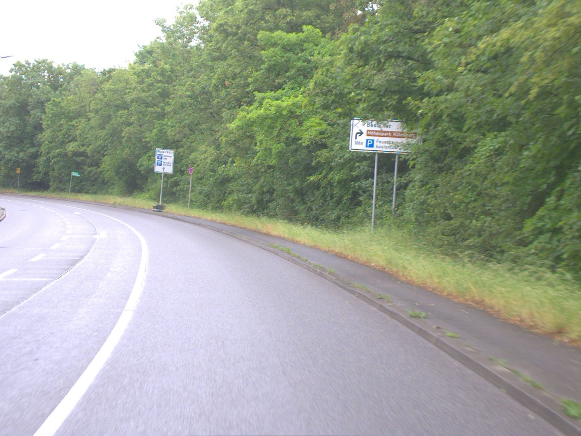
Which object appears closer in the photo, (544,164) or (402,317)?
(402,317)

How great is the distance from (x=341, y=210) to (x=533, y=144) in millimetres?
21921

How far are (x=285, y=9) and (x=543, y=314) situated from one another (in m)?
41.0

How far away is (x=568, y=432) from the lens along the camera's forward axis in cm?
809

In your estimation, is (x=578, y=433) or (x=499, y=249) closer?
(x=578, y=433)

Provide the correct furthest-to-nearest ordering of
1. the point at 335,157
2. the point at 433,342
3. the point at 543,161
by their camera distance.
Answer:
1. the point at 335,157
2. the point at 543,161
3. the point at 433,342

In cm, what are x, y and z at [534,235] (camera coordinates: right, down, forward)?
(433, 32, 2215)

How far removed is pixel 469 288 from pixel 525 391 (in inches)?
327

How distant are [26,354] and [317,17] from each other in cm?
4121

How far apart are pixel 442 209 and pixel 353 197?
13.1 m

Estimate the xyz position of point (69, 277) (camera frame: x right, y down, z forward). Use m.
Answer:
(-4.06, 1.08, 22.73)

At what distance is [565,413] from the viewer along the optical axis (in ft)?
27.7

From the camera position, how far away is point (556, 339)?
12.9 m

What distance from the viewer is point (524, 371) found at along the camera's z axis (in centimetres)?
1045

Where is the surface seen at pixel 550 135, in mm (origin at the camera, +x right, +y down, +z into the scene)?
(4592, -1450, 22087)

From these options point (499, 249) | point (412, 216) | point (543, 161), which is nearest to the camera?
point (543, 161)

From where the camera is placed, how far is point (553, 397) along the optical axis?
29.6 feet

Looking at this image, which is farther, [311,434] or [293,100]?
[293,100]

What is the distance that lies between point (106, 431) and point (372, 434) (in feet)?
5.69

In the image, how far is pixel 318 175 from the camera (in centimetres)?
4605

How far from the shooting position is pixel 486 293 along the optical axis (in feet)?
55.4

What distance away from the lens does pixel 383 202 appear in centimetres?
3941

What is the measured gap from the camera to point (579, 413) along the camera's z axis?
8299 millimetres
